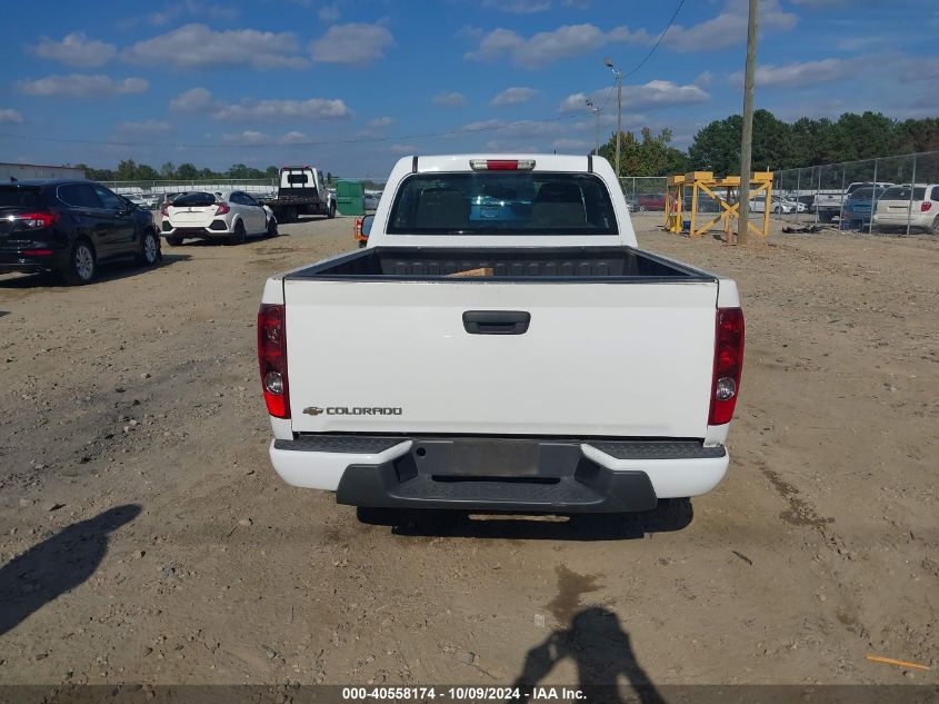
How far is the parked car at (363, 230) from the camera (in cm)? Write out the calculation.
Endpoints: (367, 214), (358, 246)
Real span ≈ 28.9 cm
Span in pixels = √((367 - 358)² + (246 - 214)²) = 33 px
Focal length ≈ 760 px
Distance from the camera = focal length × real span / span in pixels = 760 × 28.9 / 33 = 665.6 cm
